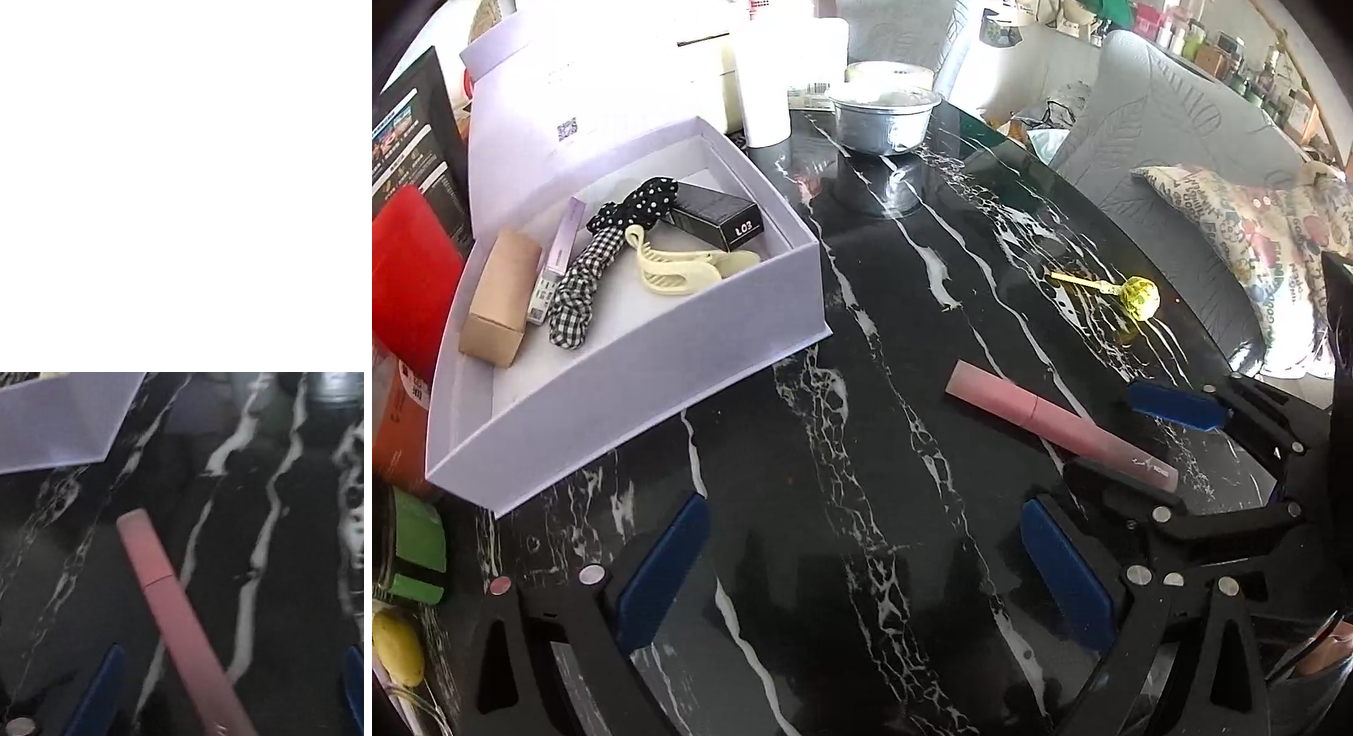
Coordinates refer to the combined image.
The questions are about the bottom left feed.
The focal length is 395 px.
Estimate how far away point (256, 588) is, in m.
0.151
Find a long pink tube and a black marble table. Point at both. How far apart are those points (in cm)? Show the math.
Long pink tube: pixel (202, 671), depth ≈ 13.1 cm
Black marble table: pixel (295, 501), depth ≈ 17.7 cm
Gap in the image plane ≈ 7.4 cm
Depth gap = 17.7 − 13.1 = 4.6 cm
Total distance = √(gap in the image plane² + depth gap²) = √(7.4² + 4.6²) = 8.7 cm
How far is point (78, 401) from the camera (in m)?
0.182
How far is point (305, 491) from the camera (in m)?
0.180
